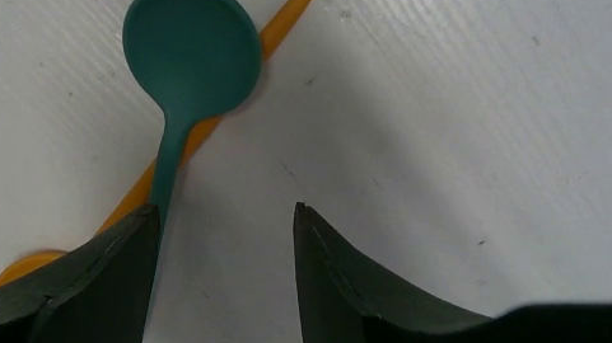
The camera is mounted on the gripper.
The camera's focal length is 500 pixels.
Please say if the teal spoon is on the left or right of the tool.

left

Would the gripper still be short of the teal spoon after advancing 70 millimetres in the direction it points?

no

